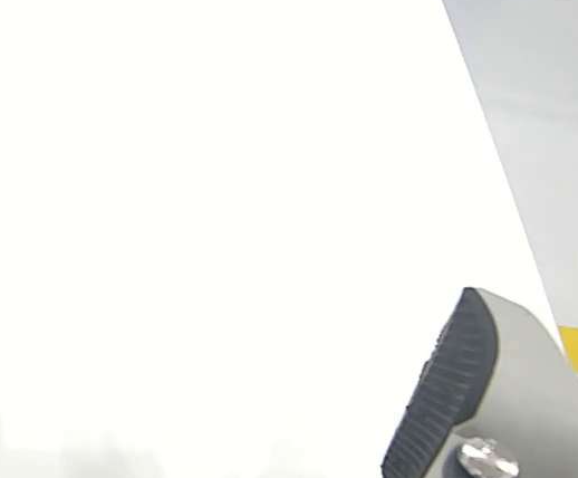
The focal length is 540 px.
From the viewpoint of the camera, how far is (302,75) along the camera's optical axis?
0.326 m

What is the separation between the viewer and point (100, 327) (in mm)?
202

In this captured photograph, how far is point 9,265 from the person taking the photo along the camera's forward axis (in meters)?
0.205

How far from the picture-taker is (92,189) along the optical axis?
0.779 feet

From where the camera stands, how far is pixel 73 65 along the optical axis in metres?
0.280

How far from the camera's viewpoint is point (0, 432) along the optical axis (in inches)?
6.67

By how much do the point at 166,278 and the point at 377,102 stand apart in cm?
17.6

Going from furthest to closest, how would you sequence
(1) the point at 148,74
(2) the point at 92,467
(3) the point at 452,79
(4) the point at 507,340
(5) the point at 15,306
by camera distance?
1. (3) the point at 452,79
2. (1) the point at 148,74
3. (5) the point at 15,306
4. (2) the point at 92,467
5. (4) the point at 507,340

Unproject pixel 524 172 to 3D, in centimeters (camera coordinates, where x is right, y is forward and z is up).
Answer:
(57.5, 145.3, 16.3)

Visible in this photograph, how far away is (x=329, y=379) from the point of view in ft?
0.713

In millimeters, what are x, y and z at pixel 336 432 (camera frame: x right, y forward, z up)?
(16, 206, -72)

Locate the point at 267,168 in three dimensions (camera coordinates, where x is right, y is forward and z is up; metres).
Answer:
(-0.013, 0.275, 0.035)

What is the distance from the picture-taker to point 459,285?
0.264 metres

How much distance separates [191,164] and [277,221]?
5.1 centimetres

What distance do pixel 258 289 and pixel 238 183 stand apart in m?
0.059

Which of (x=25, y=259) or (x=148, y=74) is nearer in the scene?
(x=25, y=259)

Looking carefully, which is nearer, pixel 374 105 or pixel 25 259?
pixel 25 259

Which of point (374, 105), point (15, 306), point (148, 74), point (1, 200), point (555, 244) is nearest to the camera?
point (15, 306)

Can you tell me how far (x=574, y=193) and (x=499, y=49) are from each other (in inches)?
24.13

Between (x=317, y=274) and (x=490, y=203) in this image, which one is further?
(x=490, y=203)

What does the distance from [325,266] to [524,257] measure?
0.107 m

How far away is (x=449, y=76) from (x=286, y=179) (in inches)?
6.10

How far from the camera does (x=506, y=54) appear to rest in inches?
71.71
